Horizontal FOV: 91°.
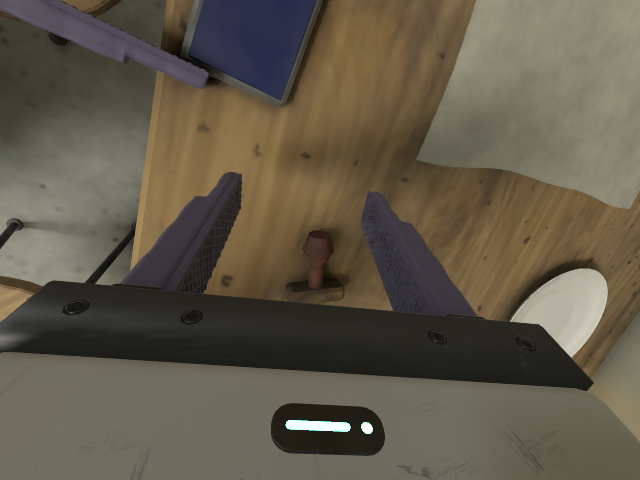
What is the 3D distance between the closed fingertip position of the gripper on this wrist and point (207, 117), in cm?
10.2

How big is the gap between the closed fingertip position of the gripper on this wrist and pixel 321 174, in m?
0.079

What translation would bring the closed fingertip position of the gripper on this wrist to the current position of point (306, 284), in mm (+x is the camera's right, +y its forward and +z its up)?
(-3, 100, -70)

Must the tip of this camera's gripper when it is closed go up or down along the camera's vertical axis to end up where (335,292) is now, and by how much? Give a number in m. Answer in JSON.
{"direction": "down", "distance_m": 0.078}

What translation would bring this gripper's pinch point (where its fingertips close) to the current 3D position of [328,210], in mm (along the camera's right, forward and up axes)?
(18, 87, 1)

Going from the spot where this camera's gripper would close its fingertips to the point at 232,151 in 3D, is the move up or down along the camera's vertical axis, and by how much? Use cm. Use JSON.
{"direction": "up", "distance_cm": 4.4}

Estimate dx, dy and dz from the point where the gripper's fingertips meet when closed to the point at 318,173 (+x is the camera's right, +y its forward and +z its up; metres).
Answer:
(0.009, 0.070, 0.032)

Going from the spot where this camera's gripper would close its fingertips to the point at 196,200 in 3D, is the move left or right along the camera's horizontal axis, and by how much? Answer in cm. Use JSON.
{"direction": "left", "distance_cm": 4.9}

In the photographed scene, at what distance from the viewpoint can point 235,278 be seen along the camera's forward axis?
0.292 meters

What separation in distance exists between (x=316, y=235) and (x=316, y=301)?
0.217 feet

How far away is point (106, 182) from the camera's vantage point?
0.881 meters

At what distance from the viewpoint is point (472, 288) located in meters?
0.398

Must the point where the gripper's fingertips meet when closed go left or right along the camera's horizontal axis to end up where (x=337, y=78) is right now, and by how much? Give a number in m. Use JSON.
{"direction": "right", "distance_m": 0.025}

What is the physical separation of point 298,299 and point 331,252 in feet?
0.180

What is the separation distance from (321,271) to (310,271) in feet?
0.034

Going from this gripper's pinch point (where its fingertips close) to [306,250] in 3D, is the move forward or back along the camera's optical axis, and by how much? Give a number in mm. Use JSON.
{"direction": "forward", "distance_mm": 75}

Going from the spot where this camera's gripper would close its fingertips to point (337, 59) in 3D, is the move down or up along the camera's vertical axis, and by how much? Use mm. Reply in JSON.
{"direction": "up", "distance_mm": 115}

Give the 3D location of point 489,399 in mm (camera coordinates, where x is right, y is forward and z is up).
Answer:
(34, 62, -32)

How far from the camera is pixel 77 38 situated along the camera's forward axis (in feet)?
0.549

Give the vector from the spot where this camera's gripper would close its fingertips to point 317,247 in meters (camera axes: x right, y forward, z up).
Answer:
(0.008, 0.070, -0.033)
